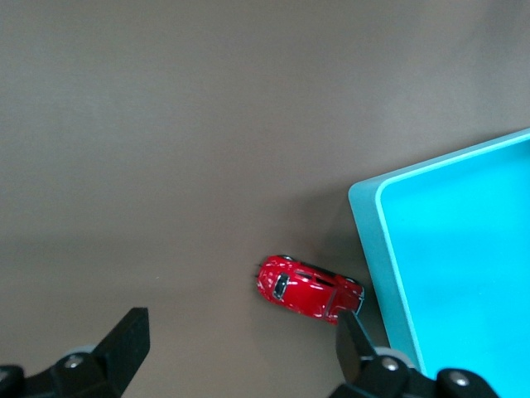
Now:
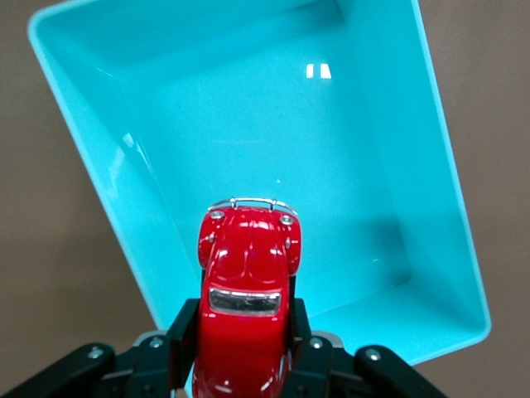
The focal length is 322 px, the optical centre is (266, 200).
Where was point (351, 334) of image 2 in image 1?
out of view
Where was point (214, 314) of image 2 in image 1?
moved
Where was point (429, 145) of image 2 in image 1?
out of view
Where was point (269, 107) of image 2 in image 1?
[478, 219]
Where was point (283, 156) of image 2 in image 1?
[486, 263]
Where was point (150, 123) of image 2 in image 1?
hidden
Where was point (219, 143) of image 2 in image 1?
[432, 251]
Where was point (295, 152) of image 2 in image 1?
[497, 260]
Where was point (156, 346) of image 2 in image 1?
on the gripper
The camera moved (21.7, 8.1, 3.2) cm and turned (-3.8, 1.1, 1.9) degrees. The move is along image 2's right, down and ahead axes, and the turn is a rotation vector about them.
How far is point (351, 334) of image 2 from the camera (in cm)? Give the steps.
Same point in image 1: out of view, so can't triangulate
Depth ≈ 30.8 cm
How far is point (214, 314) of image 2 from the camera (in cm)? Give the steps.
Same point in image 1: it moved, so can't triangulate
Depth ≈ 12.8 cm
